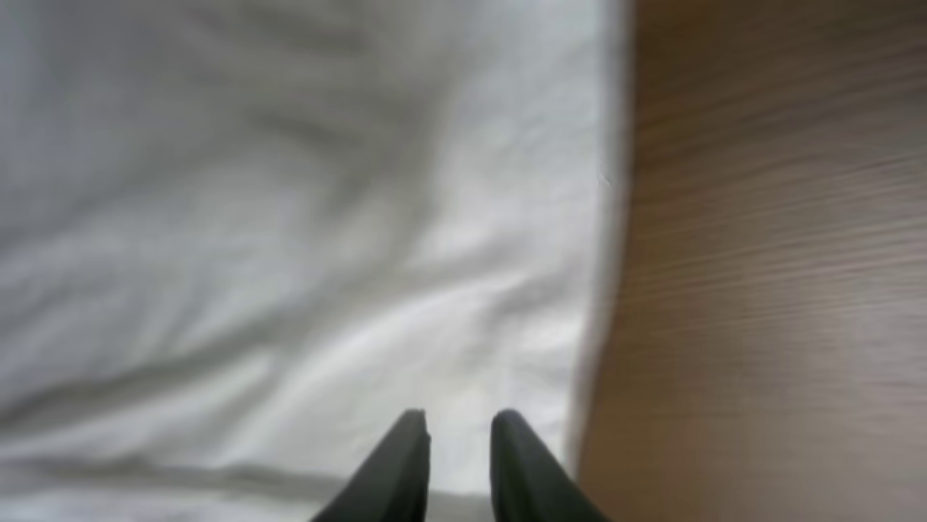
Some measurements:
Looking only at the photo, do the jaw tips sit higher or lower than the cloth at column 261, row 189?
Lower.
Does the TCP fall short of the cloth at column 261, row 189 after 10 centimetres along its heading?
No.
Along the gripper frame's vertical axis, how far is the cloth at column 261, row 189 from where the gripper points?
29 millimetres up.
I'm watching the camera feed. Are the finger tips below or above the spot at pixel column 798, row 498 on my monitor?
Above.
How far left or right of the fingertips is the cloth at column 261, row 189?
64 millimetres to the left.
